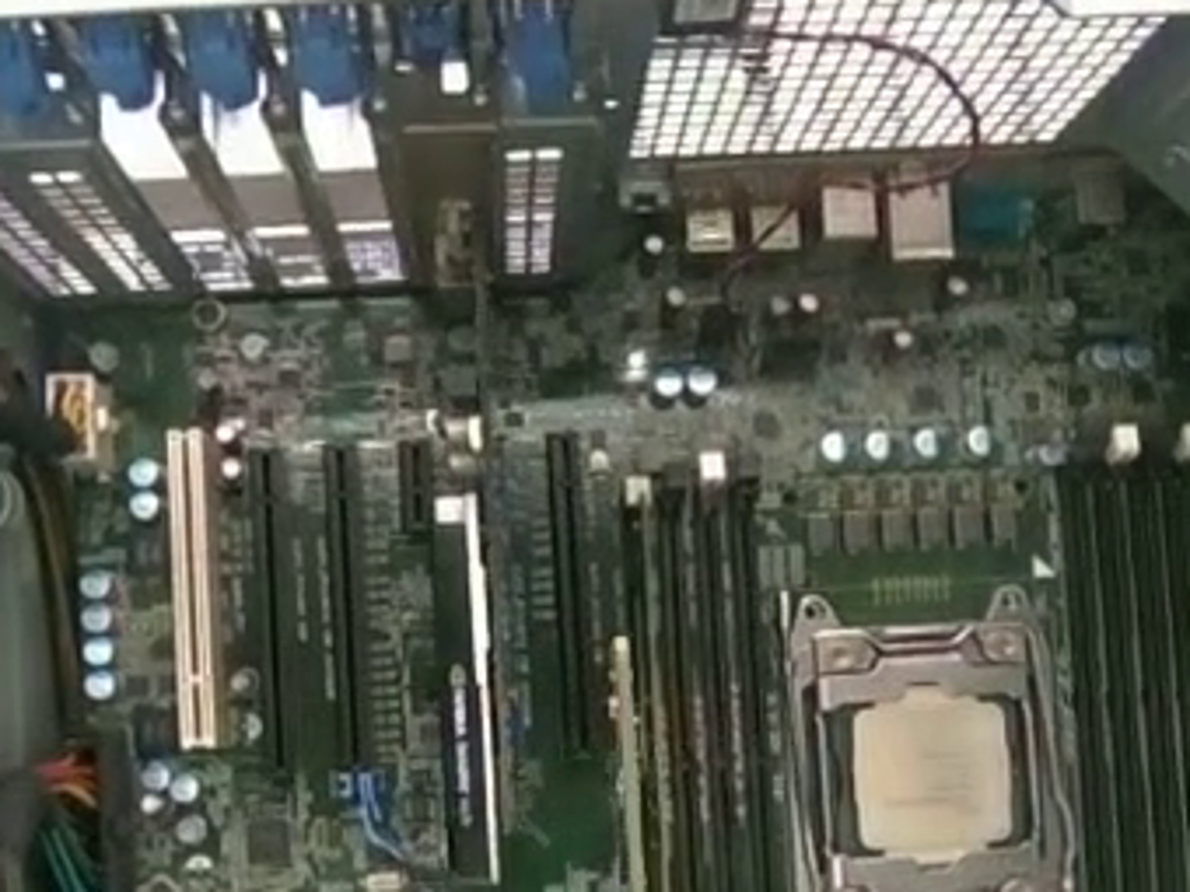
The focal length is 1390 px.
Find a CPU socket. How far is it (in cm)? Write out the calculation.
Pixel: (932, 781)
Edge pixels: (794, 780), (1063, 771)
Size in the image = √((1063 - 794)² + (780 - 771)²) = 269 px
Physical size ≈ 7.6 cm
Distance from the camera = focal length × physical size / size in the image = 1390 × 7.6 / 269 = 39.3 cm
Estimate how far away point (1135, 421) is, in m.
0.393
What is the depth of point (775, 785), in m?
0.384
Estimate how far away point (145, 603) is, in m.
0.379
